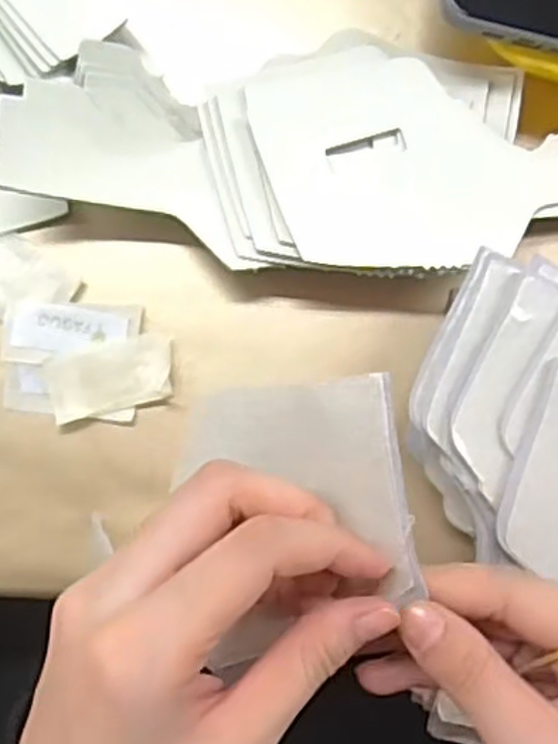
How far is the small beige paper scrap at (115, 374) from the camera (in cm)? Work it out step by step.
Edges: (47, 389), (172, 361)
Physical span ≈ 5.5 cm
Apparent span = √((172 − 47)² + (389 − 361)²) = 128 px
Focal length ≈ 820 px
Depth = focal length × physical span / apparent span = 820 × 5.5 / 128 = 35.2 cm
